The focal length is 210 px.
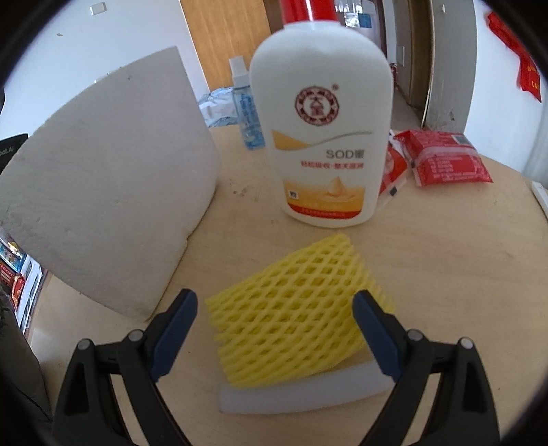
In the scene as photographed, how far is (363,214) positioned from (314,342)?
98 mm

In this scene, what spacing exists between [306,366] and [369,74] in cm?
14.7

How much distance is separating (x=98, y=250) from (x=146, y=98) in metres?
0.106

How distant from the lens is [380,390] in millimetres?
87

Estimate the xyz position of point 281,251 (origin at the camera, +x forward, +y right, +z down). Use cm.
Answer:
(16.3, 0.6, 1.4)

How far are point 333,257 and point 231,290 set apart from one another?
0.066 metres

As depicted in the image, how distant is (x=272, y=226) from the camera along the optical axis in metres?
0.179

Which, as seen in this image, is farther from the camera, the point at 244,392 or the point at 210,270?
the point at 210,270

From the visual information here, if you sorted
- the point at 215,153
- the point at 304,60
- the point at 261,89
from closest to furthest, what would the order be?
the point at 304,60, the point at 261,89, the point at 215,153

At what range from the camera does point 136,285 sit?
0.129 metres

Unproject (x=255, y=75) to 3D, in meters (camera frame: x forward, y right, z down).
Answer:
(0.089, -0.010, -0.084)

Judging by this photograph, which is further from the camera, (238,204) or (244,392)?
(238,204)

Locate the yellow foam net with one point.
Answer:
(291, 319)

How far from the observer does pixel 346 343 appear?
0.098 m

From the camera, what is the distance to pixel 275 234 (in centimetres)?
17.4

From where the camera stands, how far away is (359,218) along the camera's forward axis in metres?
0.151

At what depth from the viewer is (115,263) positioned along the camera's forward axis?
110 mm

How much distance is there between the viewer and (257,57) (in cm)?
8.0
